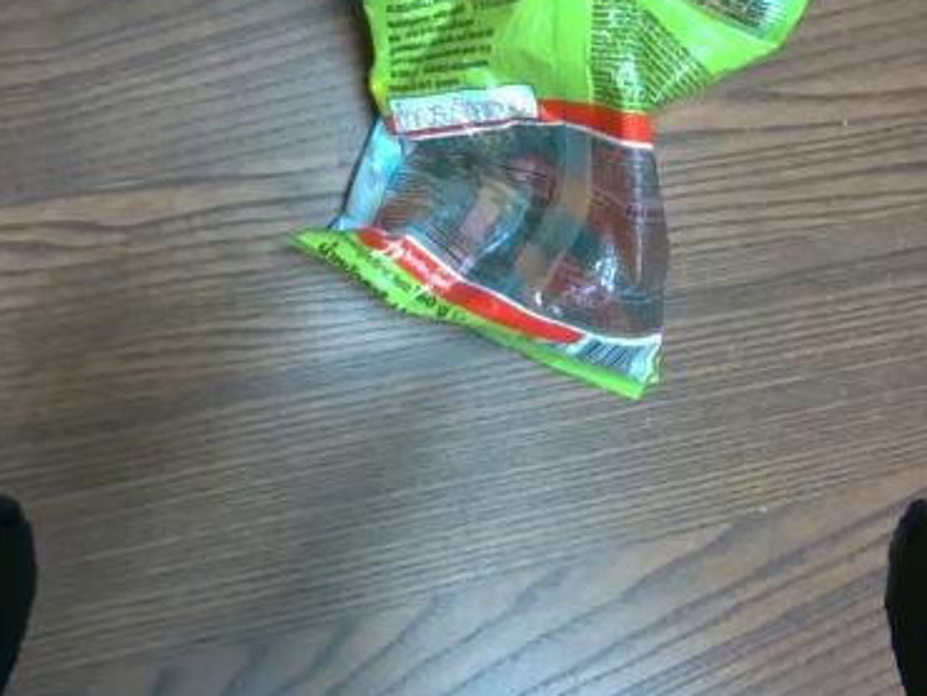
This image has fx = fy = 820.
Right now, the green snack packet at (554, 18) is 7 in from the gripper tips.
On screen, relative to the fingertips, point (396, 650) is lower.
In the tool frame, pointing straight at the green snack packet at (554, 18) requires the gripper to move up.
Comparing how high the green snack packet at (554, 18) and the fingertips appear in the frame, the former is higher.
